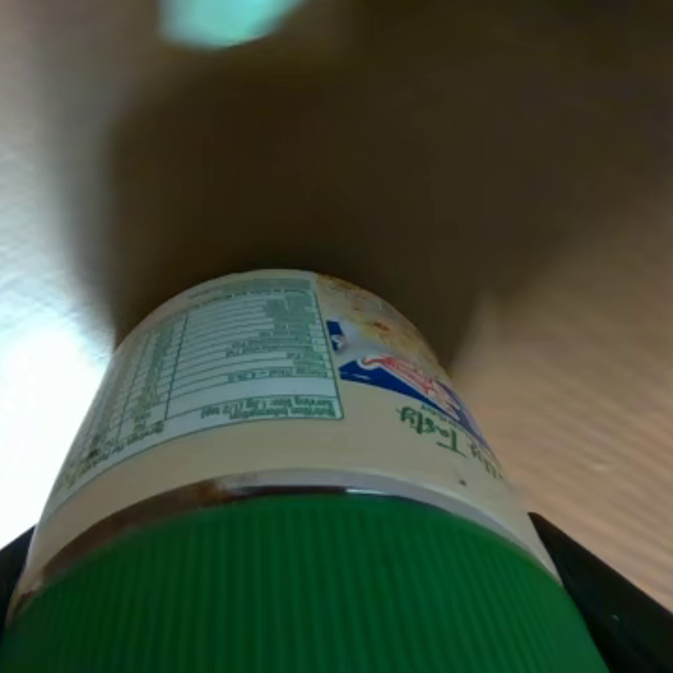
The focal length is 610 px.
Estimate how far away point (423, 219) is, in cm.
11.4
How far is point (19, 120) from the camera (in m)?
0.098
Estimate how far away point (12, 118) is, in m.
0.097
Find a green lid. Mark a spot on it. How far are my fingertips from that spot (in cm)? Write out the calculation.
Where the fingertips would meet: pixel (271, 552), depth ≈ 9.5 cm
Green lid: pixel (286, 582), depth ≈ 5.1 cm
Ahead = object depth − fingertip depth = 5.1 − 9.5 = -4.4 cm
Right of the fingertips ≈ 0.2 cm
Down from the fingertips ≈ -1.3 cm
Straight-line distance = √(ahead² + right² + down²) = √((-4.4)² + 0.2² + (-1.3)²) = 4.6 cm
